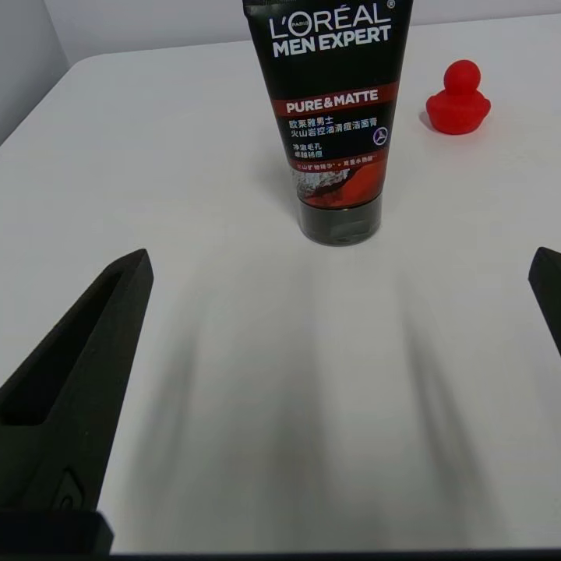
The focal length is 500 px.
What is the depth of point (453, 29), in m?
0.55
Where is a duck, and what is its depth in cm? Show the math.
Position in the image: (458, 100)
Edge pixels: (443, 89), (486, 116)
Apparent size = √((486 − 443)² + (116 − 89)²) = 51 px
Physical size ≈ 3.7 cm
Distance from the camera = focal length × physical size ÷ apparent size = 500 × 3.7 ÷ 51 = 36.3 cm
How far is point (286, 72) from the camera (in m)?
0.23
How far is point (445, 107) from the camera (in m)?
0.36
